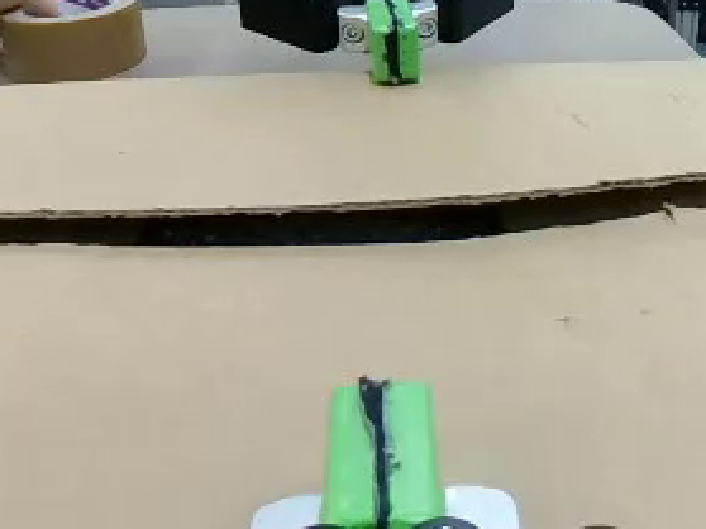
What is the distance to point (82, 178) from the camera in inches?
10.59

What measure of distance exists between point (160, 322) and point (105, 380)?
0.078 feet

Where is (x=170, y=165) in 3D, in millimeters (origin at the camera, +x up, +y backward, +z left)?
(30, -277, 56)

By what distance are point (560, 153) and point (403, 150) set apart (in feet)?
0.158

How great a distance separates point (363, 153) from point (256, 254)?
0.185 feet

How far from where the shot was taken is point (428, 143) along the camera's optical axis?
0.284 m

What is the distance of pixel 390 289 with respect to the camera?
22.8 centimetres

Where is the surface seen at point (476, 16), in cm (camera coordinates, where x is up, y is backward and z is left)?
(10.2, -36.6, -5.2)

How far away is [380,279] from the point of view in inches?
9.06

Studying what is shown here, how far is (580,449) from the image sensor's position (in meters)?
0.179

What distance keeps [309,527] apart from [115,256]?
13.9 centimetres

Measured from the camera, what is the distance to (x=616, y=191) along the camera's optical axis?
0.270m

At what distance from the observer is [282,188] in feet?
0.851

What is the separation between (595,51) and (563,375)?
510 millimetres

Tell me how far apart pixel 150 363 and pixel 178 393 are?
0.044 feet

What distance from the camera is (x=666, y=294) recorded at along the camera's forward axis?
0.221m

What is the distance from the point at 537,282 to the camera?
0.228 metres

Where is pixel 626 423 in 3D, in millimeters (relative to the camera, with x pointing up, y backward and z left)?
(-34, -184, -57)
